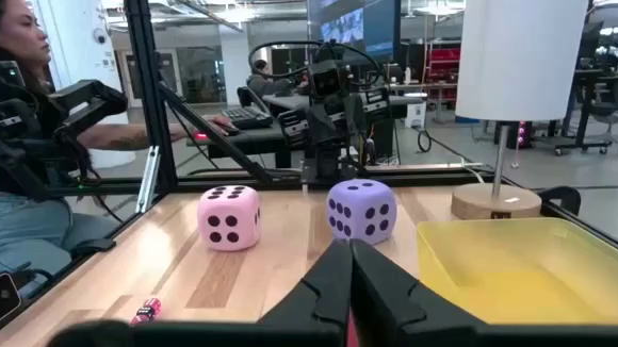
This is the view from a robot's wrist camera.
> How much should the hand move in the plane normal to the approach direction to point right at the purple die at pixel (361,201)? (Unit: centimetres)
right 5.1; down 12.8
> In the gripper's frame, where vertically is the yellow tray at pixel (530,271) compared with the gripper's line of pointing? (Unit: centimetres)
down 18.9
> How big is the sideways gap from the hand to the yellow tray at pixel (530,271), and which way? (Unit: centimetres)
right 25.5
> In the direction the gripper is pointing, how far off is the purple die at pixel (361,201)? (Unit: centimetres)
35.6
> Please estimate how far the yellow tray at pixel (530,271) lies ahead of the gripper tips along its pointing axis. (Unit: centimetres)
27.4
